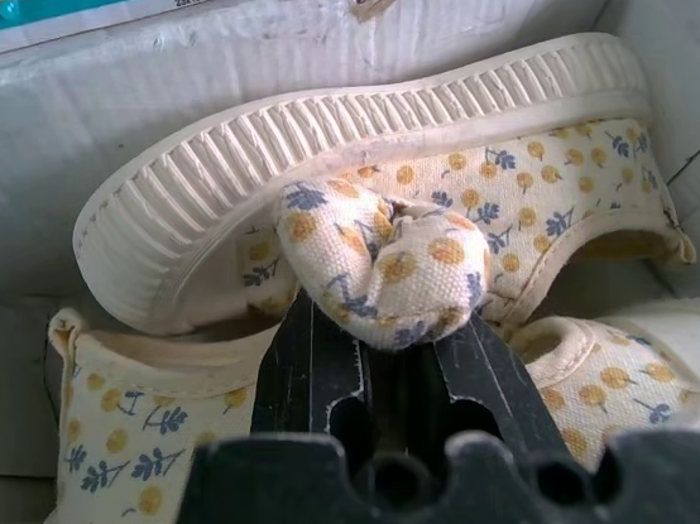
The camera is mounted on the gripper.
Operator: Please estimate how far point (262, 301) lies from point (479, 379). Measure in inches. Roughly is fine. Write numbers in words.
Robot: Three inches.
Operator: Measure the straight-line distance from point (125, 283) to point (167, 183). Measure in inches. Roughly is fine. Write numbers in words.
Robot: One inch.
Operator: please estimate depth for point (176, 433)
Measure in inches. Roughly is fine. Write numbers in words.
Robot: Four inches.
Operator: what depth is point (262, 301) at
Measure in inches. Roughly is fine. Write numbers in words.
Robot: Five inches.
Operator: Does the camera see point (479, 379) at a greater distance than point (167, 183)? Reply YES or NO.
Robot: NO.
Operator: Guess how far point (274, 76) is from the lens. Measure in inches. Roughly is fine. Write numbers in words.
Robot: Five inches.
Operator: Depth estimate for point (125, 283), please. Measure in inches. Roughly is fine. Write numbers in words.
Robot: Four inches.
